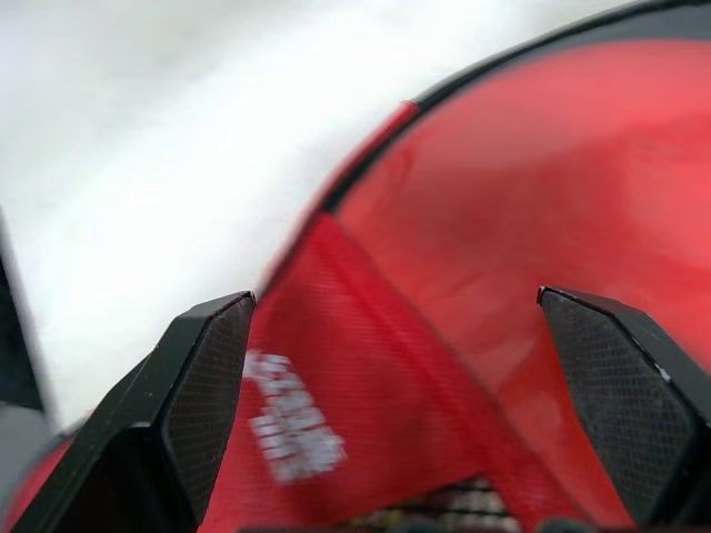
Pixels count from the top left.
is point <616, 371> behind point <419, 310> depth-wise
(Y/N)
N
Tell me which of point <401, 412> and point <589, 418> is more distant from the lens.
point <401, 412>
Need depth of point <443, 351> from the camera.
4.2 inches
